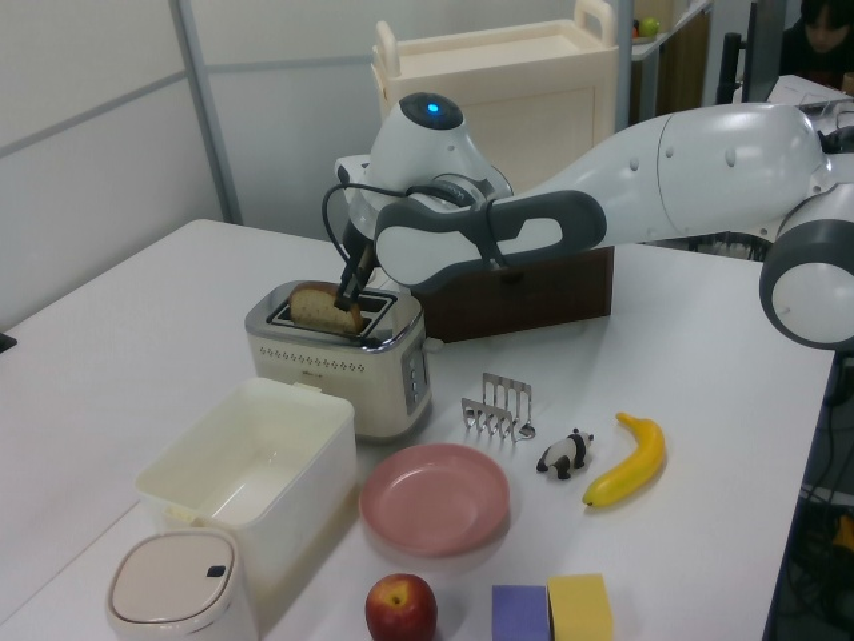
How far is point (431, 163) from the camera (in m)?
0.87
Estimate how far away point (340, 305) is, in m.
1.11
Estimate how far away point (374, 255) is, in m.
1.00
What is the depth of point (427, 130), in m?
0.84
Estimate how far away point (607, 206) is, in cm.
71.2
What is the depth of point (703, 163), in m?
0.66
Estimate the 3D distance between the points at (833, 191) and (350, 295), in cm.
57.1
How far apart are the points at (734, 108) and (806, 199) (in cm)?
9.5
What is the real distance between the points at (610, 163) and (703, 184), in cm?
8.5
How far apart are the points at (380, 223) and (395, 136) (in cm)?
10.0
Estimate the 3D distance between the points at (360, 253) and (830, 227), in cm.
55.1
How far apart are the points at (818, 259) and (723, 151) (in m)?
0.12
